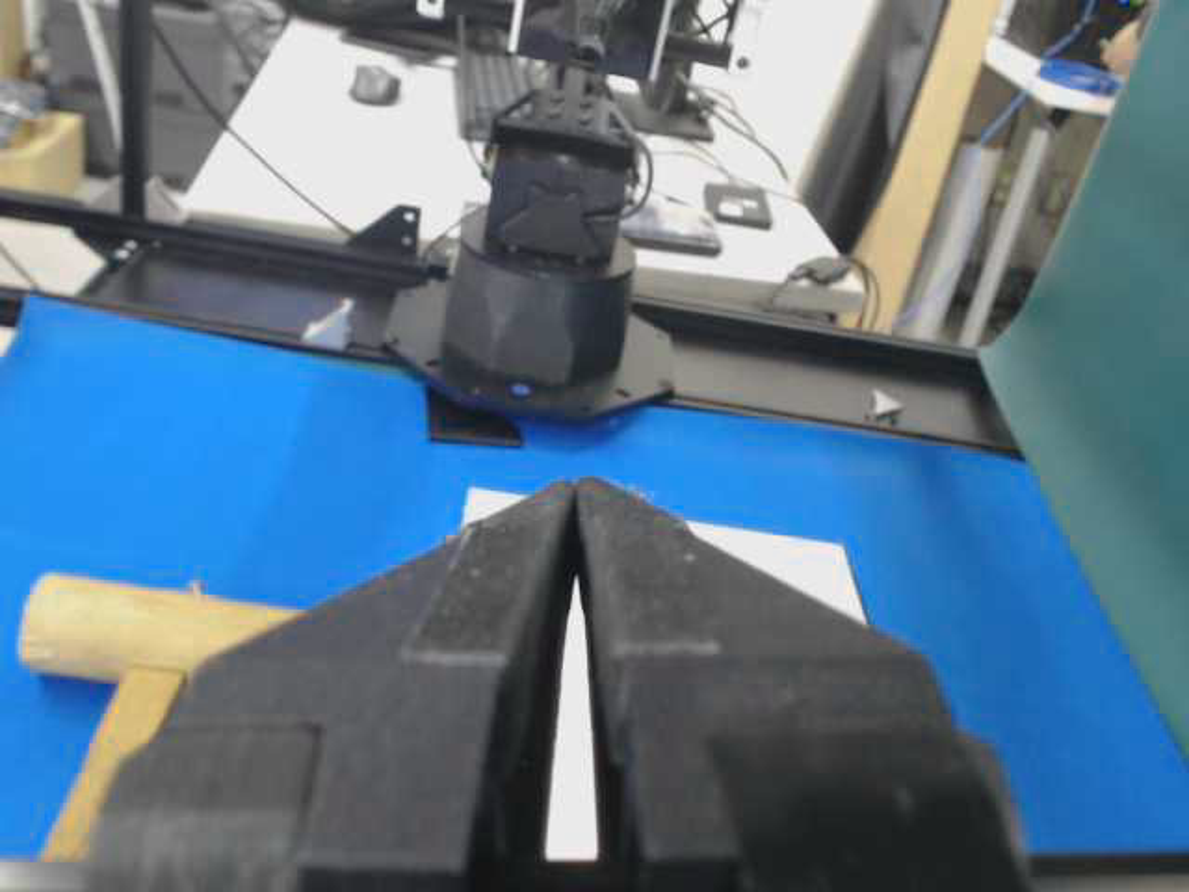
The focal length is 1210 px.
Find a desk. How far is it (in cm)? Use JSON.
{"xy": [337, 131], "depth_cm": 132.0}
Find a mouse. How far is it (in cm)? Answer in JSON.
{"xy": [376, 78], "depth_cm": 144.5}
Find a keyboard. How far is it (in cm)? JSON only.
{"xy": [487, 84], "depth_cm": 151.7}
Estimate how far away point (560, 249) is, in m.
0.718
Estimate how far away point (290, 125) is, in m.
1.313
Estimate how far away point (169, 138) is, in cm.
239.1
